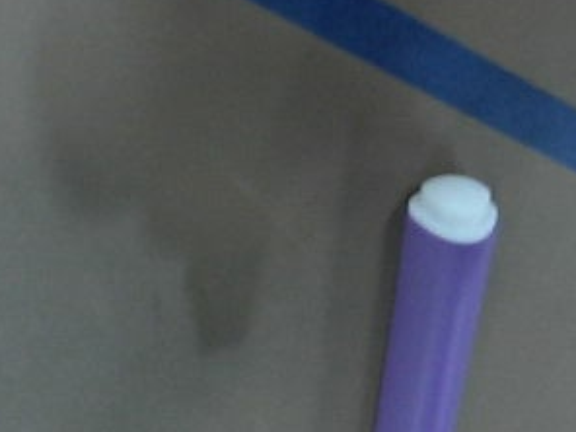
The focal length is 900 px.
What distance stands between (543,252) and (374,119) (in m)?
0.045

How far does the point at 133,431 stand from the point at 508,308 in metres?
0.076

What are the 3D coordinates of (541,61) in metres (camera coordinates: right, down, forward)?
(0.042, -0.026, 0.147)

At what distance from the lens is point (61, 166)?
14.9 centimetres

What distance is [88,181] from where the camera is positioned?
15.0 centimetres

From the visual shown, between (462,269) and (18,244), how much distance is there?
7.4 cm

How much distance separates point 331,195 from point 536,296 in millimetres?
48

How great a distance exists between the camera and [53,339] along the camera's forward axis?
16.6cm

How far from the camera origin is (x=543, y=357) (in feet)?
0.595

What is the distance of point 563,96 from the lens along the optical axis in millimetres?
151

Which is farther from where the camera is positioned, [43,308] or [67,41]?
[43,308]

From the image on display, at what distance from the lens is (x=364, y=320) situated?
0.172 meters

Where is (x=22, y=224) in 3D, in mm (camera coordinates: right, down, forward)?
(-43, 1, 153)

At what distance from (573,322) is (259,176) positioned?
0.235ft

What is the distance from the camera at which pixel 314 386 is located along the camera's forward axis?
17.9 centimetres

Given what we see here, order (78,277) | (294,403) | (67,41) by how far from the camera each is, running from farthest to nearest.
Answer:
(294,403) → (78,277) → (67,41)

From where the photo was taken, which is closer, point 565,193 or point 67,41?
point 67,41

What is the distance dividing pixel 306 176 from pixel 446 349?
4.0 cm

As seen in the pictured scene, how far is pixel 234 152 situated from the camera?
150 mm

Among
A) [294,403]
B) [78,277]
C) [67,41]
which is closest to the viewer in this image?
[67,41]

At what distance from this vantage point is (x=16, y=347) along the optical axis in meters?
0.166

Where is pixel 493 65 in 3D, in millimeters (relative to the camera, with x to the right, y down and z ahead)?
(34, -25, 146)

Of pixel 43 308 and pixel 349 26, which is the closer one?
pixel 349 26
